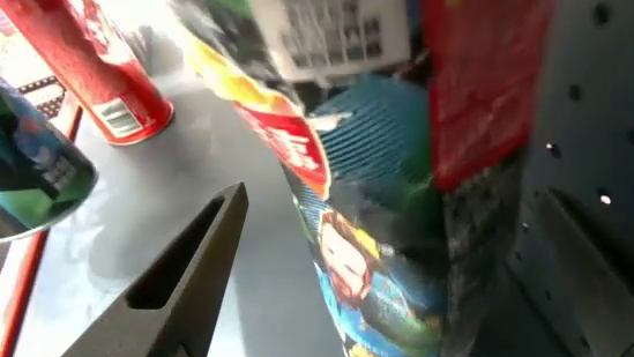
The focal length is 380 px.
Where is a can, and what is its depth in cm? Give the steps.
Position in the image: (67, 29)
Edges: (61, 80), (120, 33)
Apparent size = √((120 - 61)² + (80 - 33)²) = 75 px
True size ≈ 5.5 cm
Depth = focal length × true size / apparent size = 380 × 5.5 / 75 = 27.9 cm
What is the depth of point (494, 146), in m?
0.076
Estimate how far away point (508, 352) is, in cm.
19.7
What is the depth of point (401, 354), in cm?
13.1
